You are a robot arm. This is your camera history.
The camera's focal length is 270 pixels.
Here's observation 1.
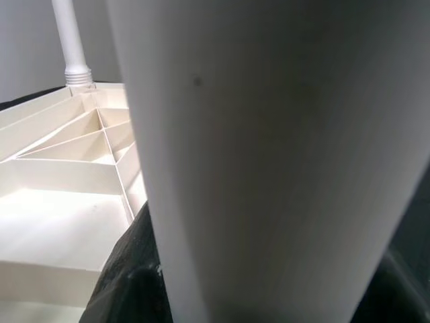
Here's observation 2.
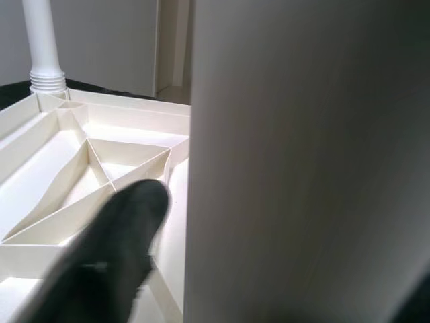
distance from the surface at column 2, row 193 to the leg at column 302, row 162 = 0.25 meters.
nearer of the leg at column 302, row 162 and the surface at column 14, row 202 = The leg at column 302, row 162.
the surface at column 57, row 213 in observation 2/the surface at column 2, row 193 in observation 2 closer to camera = The surface at column 57, row 213 in observation 2.
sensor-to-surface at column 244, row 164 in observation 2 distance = 0.05 meters.
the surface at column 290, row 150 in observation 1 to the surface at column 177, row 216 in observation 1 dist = 0.03 meters.
